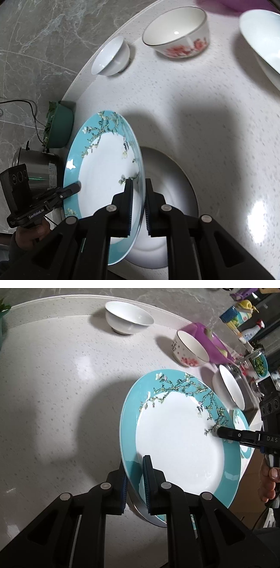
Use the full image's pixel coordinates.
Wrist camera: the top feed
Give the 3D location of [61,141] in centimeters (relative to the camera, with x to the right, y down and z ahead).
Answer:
(-28.4, 0.2, 41.6)

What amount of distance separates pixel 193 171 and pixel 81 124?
35.1 centimetres

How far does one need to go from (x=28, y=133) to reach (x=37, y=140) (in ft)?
0.242

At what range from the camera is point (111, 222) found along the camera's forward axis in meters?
0.067

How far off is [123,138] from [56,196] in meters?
0.162

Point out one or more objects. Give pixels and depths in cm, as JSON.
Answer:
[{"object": "held plate", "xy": [104, 168], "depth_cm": 18.8}, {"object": "white plate", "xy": [170, 185], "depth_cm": 15.1}, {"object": "steel pot", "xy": [37, 168], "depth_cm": 33.2}]

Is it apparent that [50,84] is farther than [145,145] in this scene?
Yes

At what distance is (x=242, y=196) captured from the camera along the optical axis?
0.096 m

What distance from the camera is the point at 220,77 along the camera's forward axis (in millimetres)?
136

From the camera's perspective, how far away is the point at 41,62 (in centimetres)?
26.9

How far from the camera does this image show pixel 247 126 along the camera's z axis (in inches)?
4.25

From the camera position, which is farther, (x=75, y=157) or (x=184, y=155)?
(x=75, y=157)

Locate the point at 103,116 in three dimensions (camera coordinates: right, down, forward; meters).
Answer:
(-0.053, -0.035, 0.186)

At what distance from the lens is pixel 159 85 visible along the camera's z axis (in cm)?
20.3

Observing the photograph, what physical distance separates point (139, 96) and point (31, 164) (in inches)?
15.83

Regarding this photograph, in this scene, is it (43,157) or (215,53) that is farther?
(43,157)

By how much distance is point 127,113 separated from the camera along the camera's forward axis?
24.1 centimetres

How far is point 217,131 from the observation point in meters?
0.132
